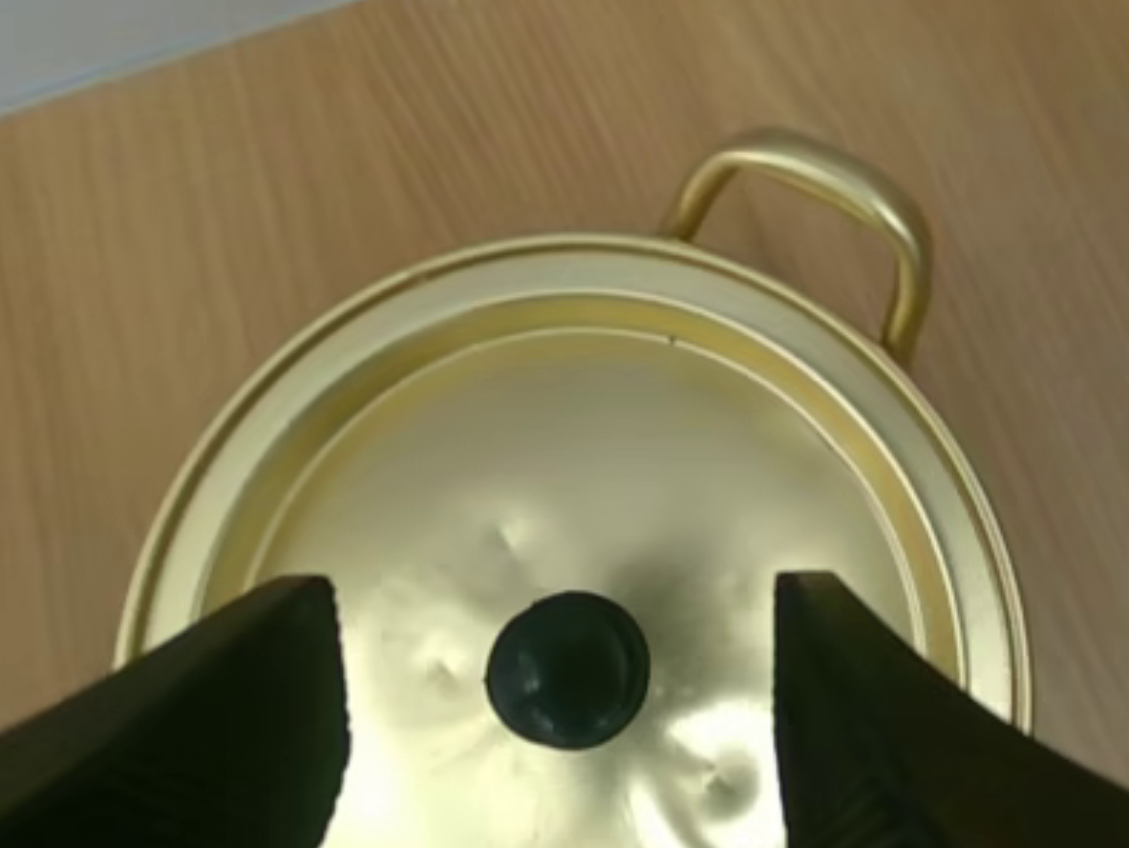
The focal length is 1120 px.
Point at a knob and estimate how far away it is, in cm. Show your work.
Location: (565, 668)
Endpoints: (510, 731), (628, 613)
Apparent size = √((628 - 510)² + (731 - 613)²) = 167 px
Physical size ≈ 2.7 cm
Depth = focal length × physical size / apparent size = 1120 × 2.7 / 167 = 18.1 cm
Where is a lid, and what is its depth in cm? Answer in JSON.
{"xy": [603, 465], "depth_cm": 21.3}
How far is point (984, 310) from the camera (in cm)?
29.4
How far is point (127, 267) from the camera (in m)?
0.307
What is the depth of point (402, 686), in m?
0.200
